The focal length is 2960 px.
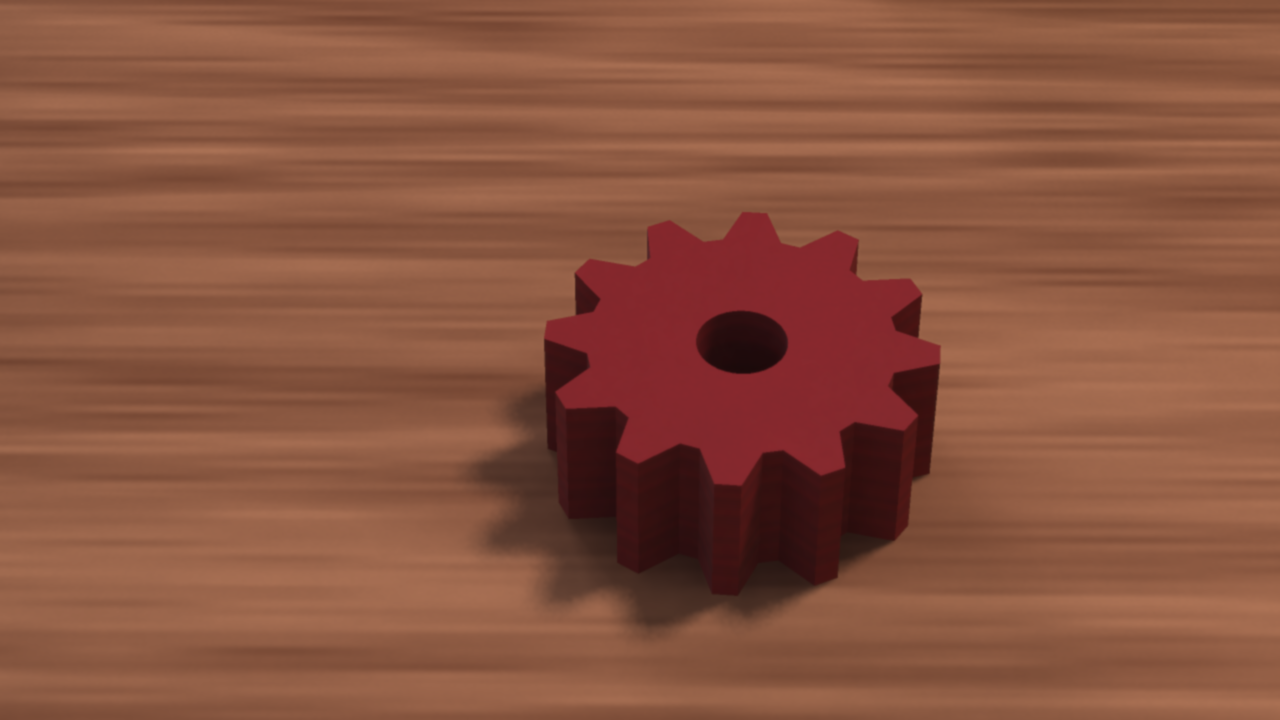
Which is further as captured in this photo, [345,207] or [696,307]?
[345,207]

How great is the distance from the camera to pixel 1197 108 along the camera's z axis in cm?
47.6

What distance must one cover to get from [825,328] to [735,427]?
2.3cm

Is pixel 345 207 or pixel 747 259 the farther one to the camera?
pixel 345 207

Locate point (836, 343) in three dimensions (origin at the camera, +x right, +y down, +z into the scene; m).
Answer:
(0.027, -0.002, 0.405)

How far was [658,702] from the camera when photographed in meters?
0.388

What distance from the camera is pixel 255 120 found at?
47.4 centimetres

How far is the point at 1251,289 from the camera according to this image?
0.445 metres

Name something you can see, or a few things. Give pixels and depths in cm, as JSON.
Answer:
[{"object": "gear", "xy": [740, 401], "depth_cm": 39.7}]

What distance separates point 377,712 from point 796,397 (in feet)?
0.229

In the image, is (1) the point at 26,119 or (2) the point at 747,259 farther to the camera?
(1) the point at 26,119

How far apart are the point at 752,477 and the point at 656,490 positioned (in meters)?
0.014

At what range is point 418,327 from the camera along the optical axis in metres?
0.439

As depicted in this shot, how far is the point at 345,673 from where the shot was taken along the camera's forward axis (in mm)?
391

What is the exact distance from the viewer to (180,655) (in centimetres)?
39.4

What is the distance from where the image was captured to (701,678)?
1.281 feet

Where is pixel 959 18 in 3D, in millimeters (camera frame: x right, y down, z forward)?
(53, -57, 493)

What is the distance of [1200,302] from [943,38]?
2.86 inches
